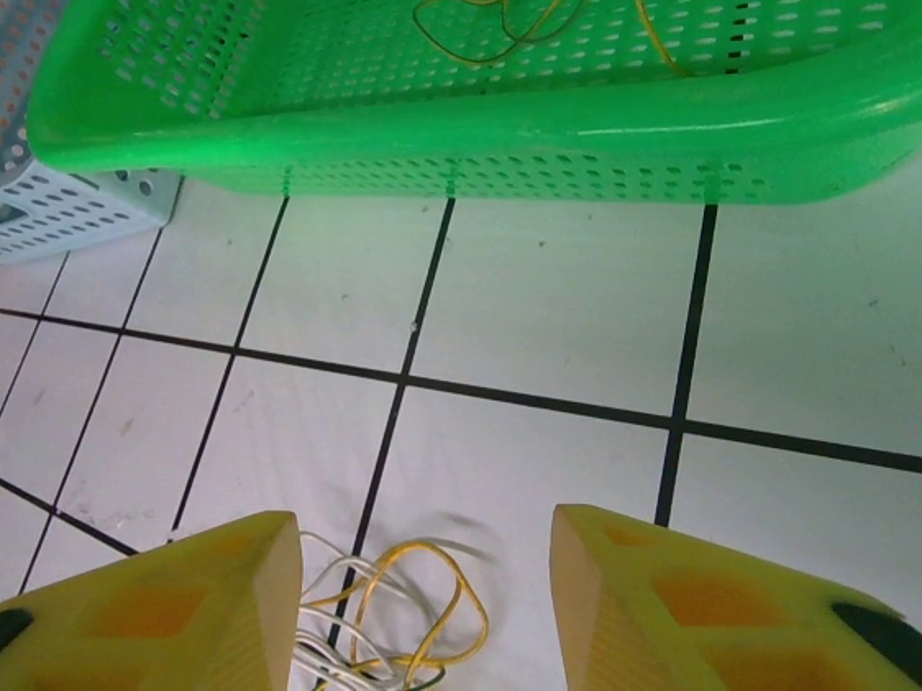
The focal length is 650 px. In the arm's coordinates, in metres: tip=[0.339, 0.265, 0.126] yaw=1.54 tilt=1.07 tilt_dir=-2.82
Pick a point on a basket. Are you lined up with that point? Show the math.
Basket: at (238, 43)
Spot straight below the gripper: (642, 594)
Error right in the picture ~ -0.158 m
Error up in the picture ~ 0.284 m
Picture right, in the arm's axes = (cos(yaw), sin(yaw)) = (cos(1.54), sin(1.54)) = (0.031, 1.000)
Picture up, in the arm's axes = (-sin(yaw), cos(yaw)) = (-1.000, 0.031)
Move = error right * picture right + error up * picture up = -0.158 * (0.031, 1.000) + 0.284 * (-1.000, 0.031) = (-0.289, -0.149) m
Goal = tip + move = (0.339, 0.265) + (-0.289, -0.149) = (0.050, 0.116) m
Length of the move = sqrt((-0.289)**2 + (-0.149)**2) = 0.325 m
Lined up (within 0.02 m)? 0.325 >= 0.02, so no
